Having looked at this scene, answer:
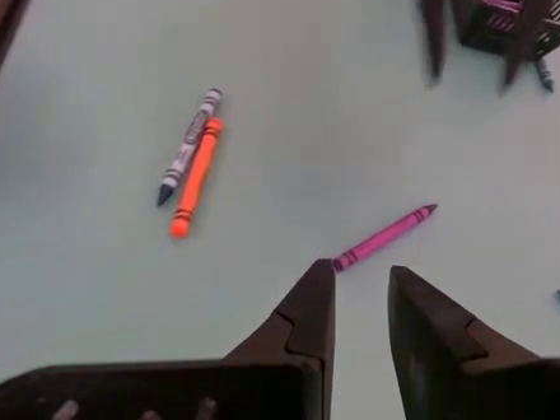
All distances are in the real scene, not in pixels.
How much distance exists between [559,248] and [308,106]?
8.49 inches

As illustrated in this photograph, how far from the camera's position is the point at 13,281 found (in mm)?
213

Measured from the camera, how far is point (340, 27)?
348 millimetres

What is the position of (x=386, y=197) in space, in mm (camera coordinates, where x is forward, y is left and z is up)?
(277, -73, 8)

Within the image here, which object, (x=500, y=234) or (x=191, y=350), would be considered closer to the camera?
(x=191, y=350)

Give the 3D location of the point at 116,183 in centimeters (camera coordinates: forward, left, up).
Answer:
(24.5, 9.2, 1.5)

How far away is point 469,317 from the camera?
7.1 centimetres

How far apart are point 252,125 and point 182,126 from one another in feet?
0.148

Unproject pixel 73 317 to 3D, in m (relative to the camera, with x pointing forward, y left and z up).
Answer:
(0.210, 0.099, -0.052)

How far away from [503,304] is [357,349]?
10.9 centimetres

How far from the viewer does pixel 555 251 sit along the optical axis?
28.4 centimetres

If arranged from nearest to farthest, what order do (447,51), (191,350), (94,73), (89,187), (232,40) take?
(191,350), (89,187), (94,73), (232,40), (447,51)

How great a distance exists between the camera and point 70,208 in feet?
0.769

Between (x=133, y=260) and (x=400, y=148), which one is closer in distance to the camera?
(x=133, y=260)

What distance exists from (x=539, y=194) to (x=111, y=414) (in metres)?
0.349

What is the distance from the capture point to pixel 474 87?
34.9 cm

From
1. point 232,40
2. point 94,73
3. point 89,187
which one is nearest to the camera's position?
point 89,187

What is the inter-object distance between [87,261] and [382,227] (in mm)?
172

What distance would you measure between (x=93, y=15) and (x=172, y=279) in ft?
0.650

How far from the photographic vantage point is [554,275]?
274 mm

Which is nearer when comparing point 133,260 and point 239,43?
point 133,260

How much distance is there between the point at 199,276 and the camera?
0.230 m

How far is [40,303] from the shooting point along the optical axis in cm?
21.0
